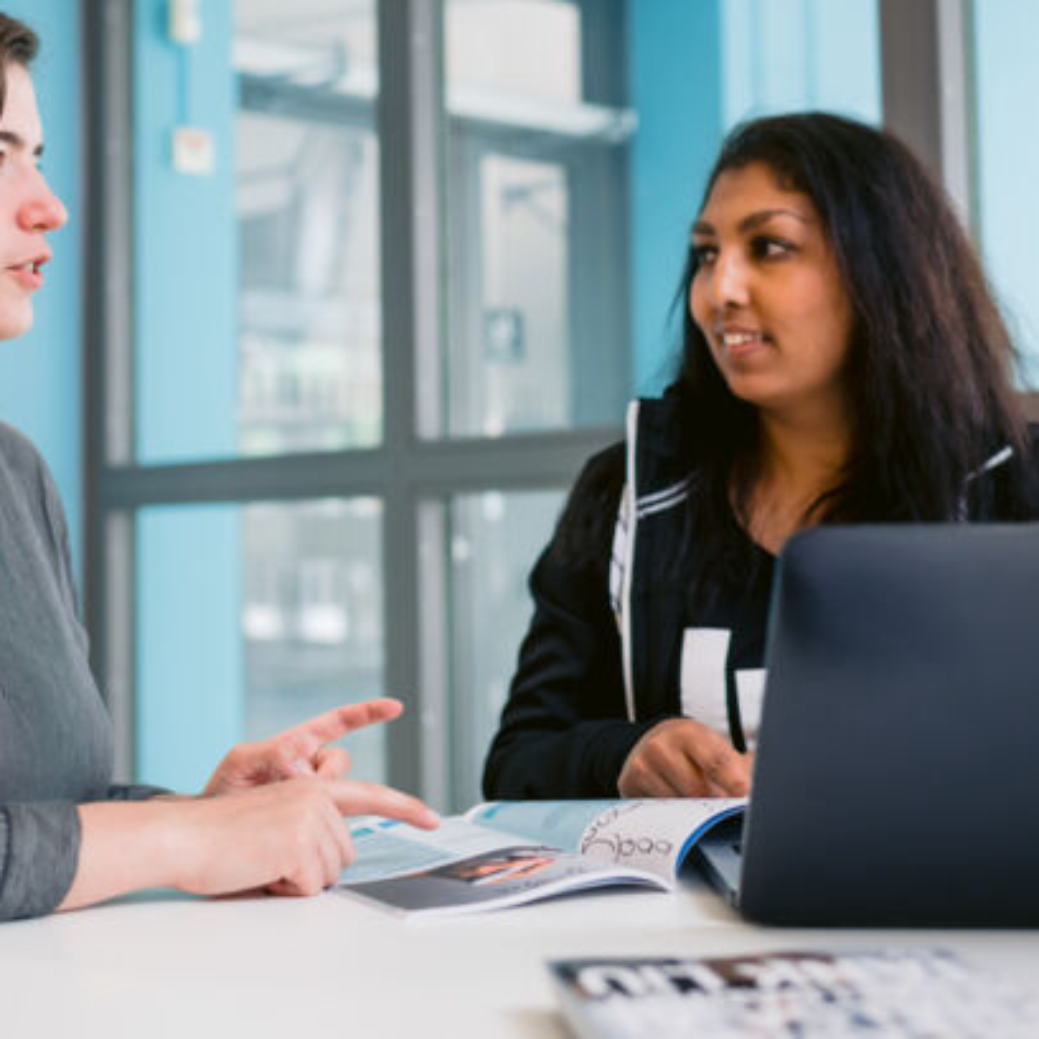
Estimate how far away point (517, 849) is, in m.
1.042
